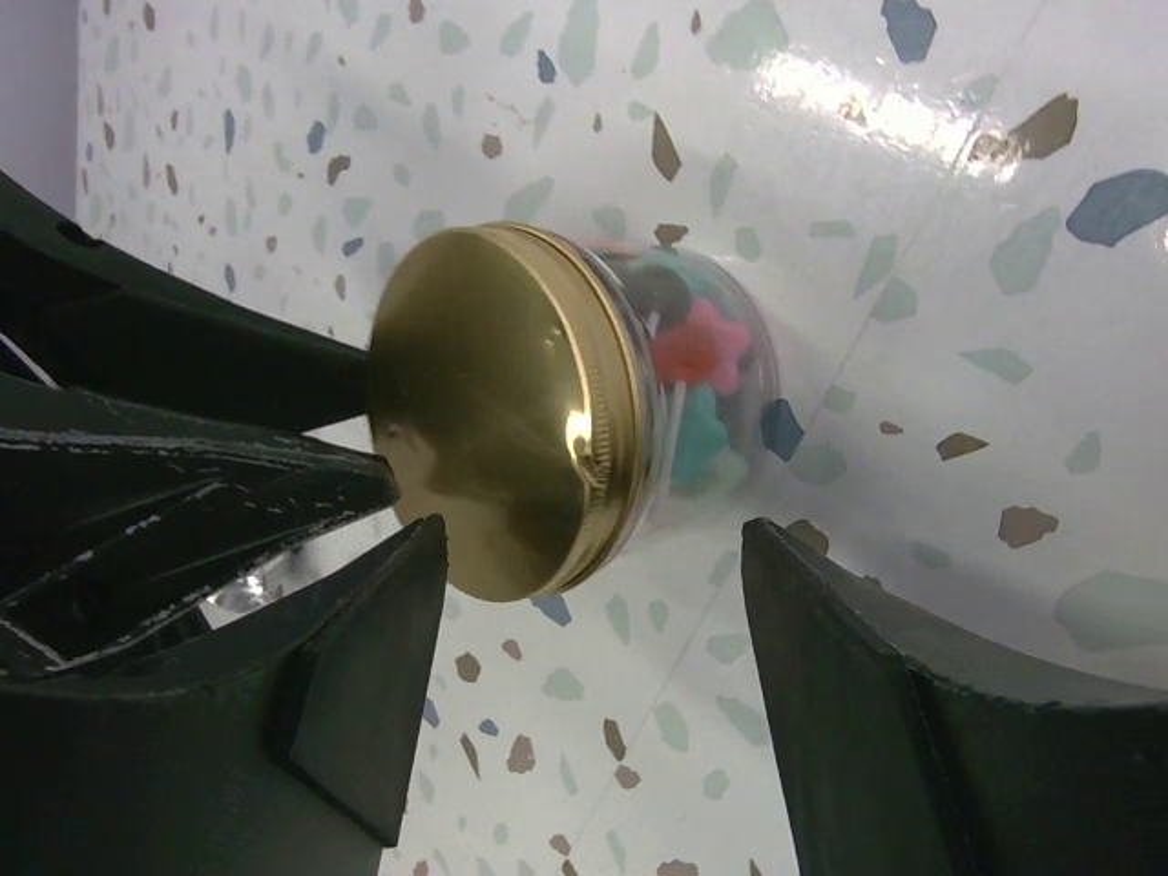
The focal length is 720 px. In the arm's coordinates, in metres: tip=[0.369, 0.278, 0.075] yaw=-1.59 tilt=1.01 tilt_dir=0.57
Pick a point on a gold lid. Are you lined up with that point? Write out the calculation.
Gold lid: at (504, 393)
Going straight down, the gripper lands at: (591, 535)
Error right in the picture ~ -0.009 m
Error up in the picture ~ 0.029 m
Picture right, in the arm's axes = (cos(yaw), sin(yaw)) = (cos(-1.59), sin(-1.59)) = (-0.019, -1.000)
Picture up, in the arm's axes = (-sin(yaw), cos(yaw)) = (1.000, -0.019)
Move = error right * picture right + error up * picture up = -0.009 * (-0.019, -1.000) + 0.029 * (1.000, -0.019) = (0.029, 0.008) m
Goal = tip + move = (0.369, 0.278) + (0.029, 0.008) = (0.398, 0.286) m
Distance to move = sqrt(0.029**2 + 0.008**2) = 0.030 m
Lined up (within 0.02 m)? 0.030 >= 0.02, so no
